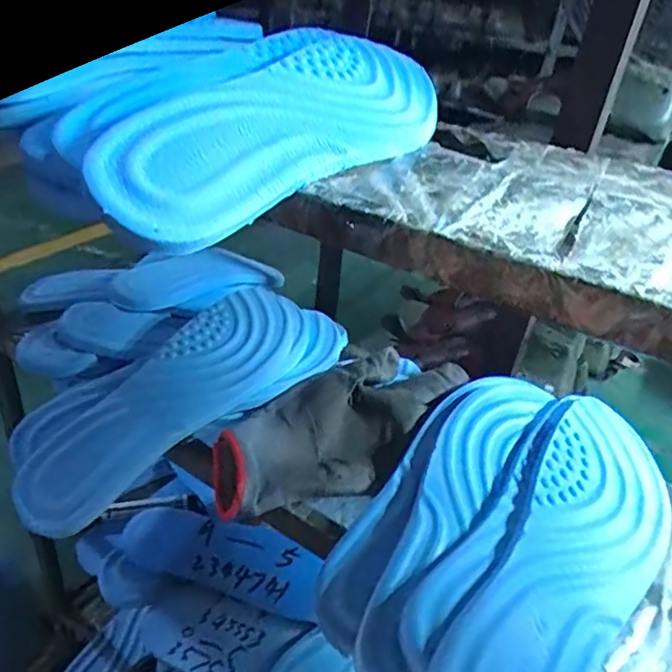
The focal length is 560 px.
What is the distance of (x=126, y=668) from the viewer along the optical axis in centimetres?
60.0

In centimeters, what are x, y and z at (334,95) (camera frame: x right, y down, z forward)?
(-0.1, -12.6, 29.5)

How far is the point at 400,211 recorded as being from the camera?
229 millimetres

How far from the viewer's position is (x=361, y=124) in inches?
11.16

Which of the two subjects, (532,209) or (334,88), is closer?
(532,209)

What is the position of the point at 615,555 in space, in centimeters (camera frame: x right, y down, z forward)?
(16.3, 12.8, 32.8)

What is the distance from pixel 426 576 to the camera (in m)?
0.29

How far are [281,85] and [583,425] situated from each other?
0.30m

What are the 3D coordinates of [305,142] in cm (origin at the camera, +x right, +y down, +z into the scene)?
(-1.4, -8.6, 25.1)

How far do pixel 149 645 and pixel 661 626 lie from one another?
1.701 feet

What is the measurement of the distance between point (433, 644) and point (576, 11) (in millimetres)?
1093

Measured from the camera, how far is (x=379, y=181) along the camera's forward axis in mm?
263

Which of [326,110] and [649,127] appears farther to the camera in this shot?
[649,127]

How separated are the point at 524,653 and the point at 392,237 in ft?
0.67

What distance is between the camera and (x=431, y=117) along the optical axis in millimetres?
347

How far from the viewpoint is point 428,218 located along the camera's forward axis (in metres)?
0.23

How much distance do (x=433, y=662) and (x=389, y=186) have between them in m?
0.22

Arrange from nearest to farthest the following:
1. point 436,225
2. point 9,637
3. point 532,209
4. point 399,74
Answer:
1. point 436,225
2. point 532,209
3. point 399,74
4. point 9,637

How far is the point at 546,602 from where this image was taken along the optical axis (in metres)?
0.29

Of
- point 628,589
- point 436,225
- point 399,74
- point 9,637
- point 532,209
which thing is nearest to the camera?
point 436,225

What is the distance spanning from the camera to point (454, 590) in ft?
0.94

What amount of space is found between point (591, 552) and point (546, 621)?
0.205ft

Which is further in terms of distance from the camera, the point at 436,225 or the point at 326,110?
the point at 326,110
